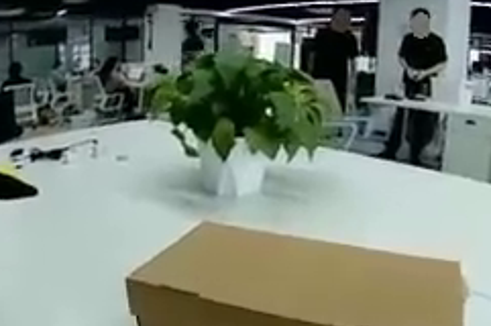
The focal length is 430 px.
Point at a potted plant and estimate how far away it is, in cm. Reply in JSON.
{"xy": [239, 106], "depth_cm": 79.5}
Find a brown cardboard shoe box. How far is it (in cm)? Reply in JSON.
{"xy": [329, 324], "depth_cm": 31.9}
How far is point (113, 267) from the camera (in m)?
0.577
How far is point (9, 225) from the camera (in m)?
0.700
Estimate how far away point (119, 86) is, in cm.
503.4
